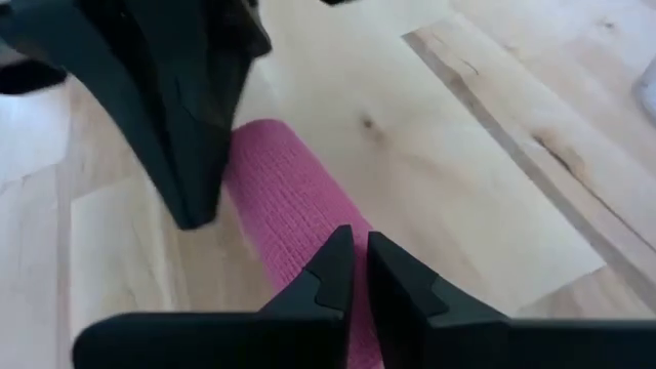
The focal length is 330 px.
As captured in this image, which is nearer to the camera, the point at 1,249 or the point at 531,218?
the point at 531,218

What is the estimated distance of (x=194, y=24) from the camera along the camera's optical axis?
0.10 m

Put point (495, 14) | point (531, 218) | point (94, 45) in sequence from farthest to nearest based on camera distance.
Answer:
point (495, 14)
point (531, 218)
point (94, 45)

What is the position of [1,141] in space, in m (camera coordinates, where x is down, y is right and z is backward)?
(-0.030, -0.220, -0.221)

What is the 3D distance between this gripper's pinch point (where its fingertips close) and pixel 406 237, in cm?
4.7

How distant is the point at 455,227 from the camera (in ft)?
0.49

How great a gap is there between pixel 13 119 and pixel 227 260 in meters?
0.20

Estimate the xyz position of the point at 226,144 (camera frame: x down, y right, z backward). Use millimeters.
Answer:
(-16, -40, -127)

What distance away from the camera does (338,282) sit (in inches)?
2.73

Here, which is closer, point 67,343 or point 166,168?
point 166,168

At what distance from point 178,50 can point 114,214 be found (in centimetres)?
11.9

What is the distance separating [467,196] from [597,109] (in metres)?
0.08

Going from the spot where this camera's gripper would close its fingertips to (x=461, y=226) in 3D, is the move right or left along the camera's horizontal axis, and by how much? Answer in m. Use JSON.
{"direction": "right", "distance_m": 0.048}

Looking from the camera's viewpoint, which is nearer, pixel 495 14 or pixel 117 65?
pixel 117 65

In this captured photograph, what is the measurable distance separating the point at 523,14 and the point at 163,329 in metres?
0.25

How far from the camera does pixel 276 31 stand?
0.23m

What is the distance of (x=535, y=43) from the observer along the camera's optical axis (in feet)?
0.63

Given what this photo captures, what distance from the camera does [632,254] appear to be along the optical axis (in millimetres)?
132

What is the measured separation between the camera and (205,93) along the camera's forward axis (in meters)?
0.11

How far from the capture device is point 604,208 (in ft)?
0.47

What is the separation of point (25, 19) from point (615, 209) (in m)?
0.22

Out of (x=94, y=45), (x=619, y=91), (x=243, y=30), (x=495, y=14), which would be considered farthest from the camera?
(x=495, y=14)

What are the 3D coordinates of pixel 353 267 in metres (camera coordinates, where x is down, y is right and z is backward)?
(0.019, 0.006, -0.080)

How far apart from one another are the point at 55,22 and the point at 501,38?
213mm

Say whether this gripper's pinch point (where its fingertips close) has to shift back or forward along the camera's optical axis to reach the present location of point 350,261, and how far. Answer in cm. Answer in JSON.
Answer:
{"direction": "back", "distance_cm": 2.9}

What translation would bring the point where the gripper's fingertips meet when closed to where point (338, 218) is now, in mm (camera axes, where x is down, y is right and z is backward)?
(-7, -7, -8)

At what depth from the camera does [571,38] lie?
0.622 ft
